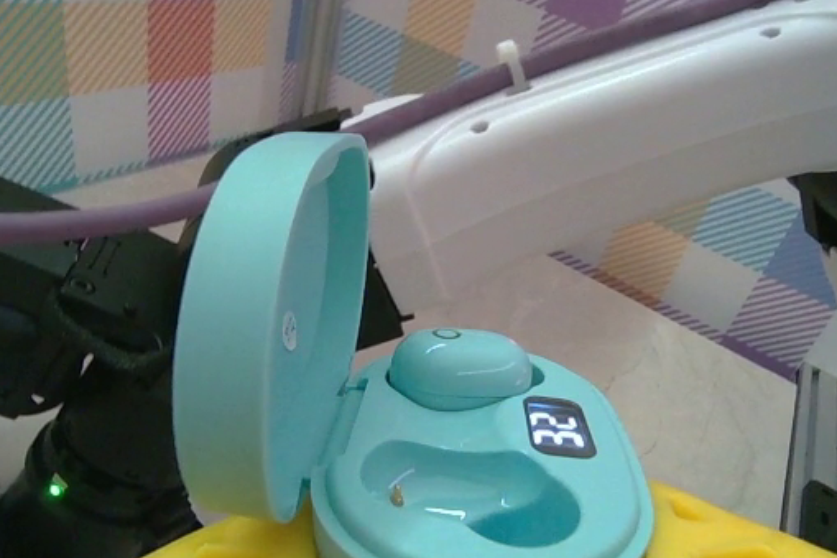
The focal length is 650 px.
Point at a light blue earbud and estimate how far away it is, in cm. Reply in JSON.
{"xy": [444, 367], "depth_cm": 8.6}
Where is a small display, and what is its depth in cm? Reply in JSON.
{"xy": [558, 428], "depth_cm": 8.1}
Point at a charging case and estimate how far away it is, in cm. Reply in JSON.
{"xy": [477, 486], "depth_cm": 7.3}
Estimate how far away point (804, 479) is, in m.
0.572
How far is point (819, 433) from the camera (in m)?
0.638
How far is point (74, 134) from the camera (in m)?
0.641
